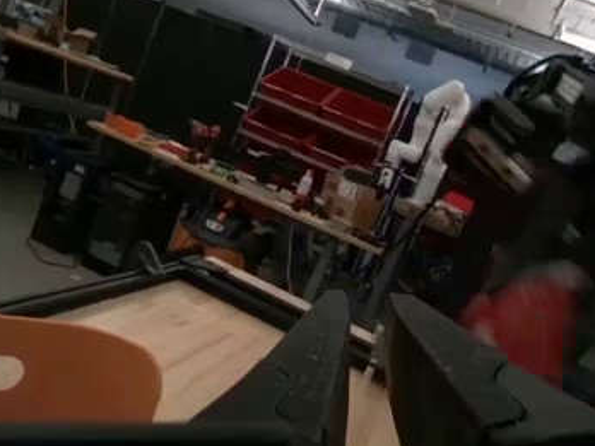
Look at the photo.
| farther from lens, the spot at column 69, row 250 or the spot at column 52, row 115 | spot at column 52, row 115 |
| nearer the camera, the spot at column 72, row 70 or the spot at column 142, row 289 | spot at column 142, row 289 |
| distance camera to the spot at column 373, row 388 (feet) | 2.4 |
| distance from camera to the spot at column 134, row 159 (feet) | 10.5 |
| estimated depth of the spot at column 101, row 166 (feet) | 9.9 |
